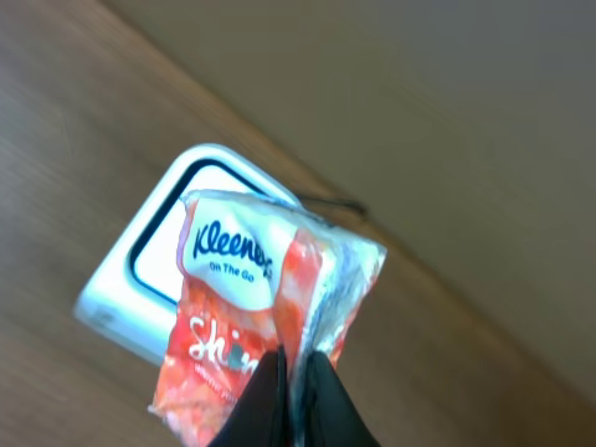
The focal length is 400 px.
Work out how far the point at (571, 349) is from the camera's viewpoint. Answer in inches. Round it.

It's roughly 15 inches from the lens.

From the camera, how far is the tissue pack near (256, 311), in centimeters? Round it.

It's roughly 10 centimeters from the lens.

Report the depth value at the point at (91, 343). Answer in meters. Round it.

Close to 0.25 meters.

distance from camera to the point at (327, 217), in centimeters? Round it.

37 centimeters or so.

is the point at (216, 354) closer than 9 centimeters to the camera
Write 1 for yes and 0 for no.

0

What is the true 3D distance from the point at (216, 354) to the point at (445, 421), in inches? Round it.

About 13 inches apart.

